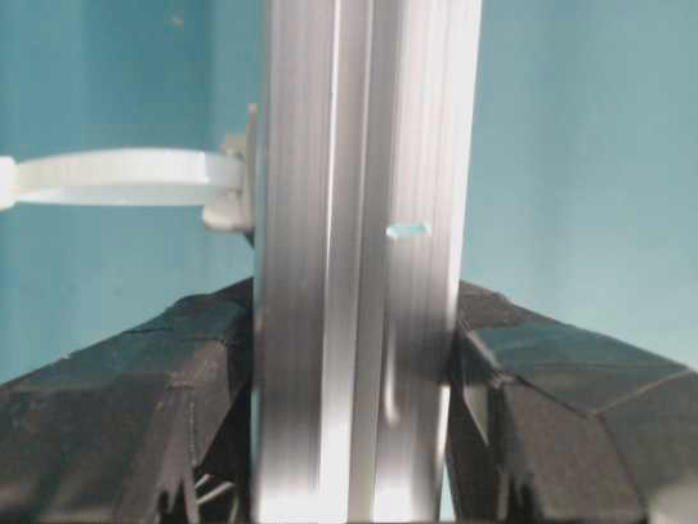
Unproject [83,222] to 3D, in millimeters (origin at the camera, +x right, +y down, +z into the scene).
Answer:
(-124, -19, 383)

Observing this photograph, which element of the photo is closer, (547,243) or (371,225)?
(371,225)

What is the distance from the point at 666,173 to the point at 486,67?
9.7 cm

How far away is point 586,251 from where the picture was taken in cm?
38.5

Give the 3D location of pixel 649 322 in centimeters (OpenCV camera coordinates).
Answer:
(14.4, 2.9, 39.3)

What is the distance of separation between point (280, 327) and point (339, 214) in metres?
0.018

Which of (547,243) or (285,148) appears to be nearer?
(285,148)

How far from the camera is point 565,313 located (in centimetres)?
39.1

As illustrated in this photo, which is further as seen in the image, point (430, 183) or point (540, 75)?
point (540, 75)

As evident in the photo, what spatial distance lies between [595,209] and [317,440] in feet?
0.957

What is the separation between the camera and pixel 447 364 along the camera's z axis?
119 mm

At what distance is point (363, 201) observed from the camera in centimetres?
11.4

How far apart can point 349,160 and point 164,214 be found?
28.4 cm

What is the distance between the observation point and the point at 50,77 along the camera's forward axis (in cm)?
36.7

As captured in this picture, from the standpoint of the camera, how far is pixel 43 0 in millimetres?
360

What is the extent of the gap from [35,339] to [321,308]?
0.318 metres

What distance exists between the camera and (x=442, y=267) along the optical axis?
0.116m

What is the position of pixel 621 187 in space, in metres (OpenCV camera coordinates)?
(0.126, -0.035, 0.378)

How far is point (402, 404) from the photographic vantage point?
11.9 centimetres

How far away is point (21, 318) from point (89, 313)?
33 mm

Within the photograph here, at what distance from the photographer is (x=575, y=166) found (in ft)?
1.234
